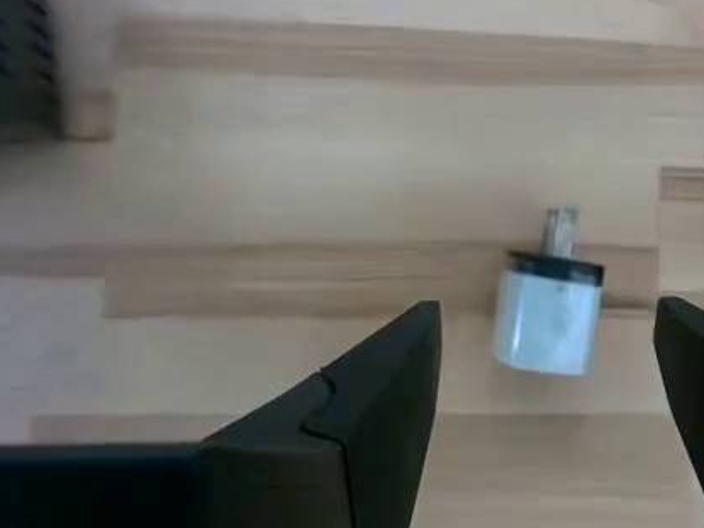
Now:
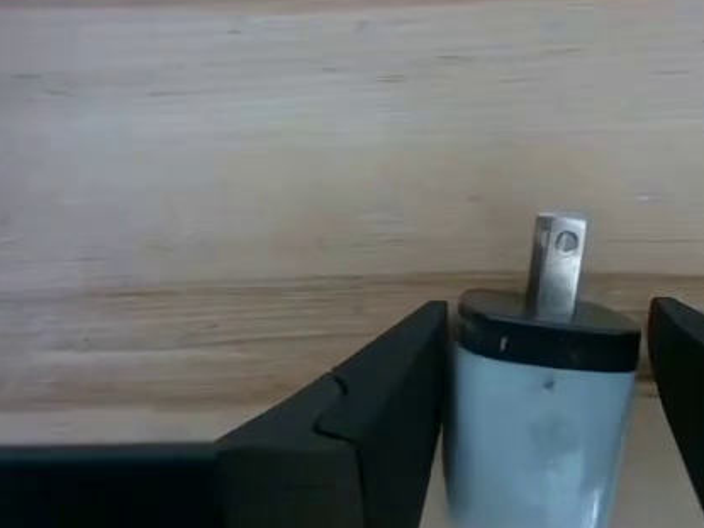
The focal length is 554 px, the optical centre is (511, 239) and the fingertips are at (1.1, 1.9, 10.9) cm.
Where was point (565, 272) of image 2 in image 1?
[566, 234]
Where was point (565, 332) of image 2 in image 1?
[569, 262]
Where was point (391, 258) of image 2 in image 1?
[455, 230]
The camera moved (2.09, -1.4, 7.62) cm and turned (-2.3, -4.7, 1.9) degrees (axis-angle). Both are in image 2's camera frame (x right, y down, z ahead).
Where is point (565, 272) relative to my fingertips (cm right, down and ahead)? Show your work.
In image 1: (566, 234)
Lens distortion: small
Without the rotation = (566, 234) rotated by (2.3, 4.7, -1.9) degrees = (612, 209)
Shift in y = 209 - 272 = -63 px
Pixels from centre = 209 - 239 = -30 px
Depth = (focal length * move down - pixels from centre * move ahead) / shift = (554 * (-1.4) - (-30) * 7.62) / (-63) = (-775.6 - (-228.6)) / (-63) = -547 / (-63) = 8.7 cm
Right of the camera = (x - centre x) * depth / focal length = (565 - 511) * 8.7 / 554 = 0.8 cm
Down from the camera = (y - centre y) * depth / focal length = (272 - 239) * 8.7 / 554 = 0.5 cm
Offset = (right, down, depth) - fingertips = (0.8, 0.5, 8.7) - (1.1, 1.9, 10.9) = (-0.3, -1.4, -2.2) cm
Between the fingers? no
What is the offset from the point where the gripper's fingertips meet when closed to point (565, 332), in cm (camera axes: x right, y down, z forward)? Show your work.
In image 1: (569, 262)
Lens distortion: small
Without the rotation = (569, 262) rotated by (2.3, 4.7, -1.9) degrees = (616, 237)
Shift in y = 237 - 332 = -95 px
Pixels from centre = 237 - 239 = -2 px
Depth = (focal length * move down - pixels from centre * move ahead) / shift = (554 * (-1.4) - (-2) * 7.62) / (-95) = (-775.6 - (-15.24)) / (-95) = -760.36 / (-95) = 8.0 cm
Right of the camera = (x - centre x) * depth / focal length = (565 - 511) * 8.0 / 554 = 0.8 cm
Down from the camera = (y - centre y) * depth / focal length = (332 - 239) * 8.0 / 554 = 1.3 cm
Offset = (right, down, depth) - fingertips = (0.8, 1.3, 8.0) - (1.1, 1.9, 10.9) = (-0.3, -0.6, -2.9) cm
Between the fingers? maybe
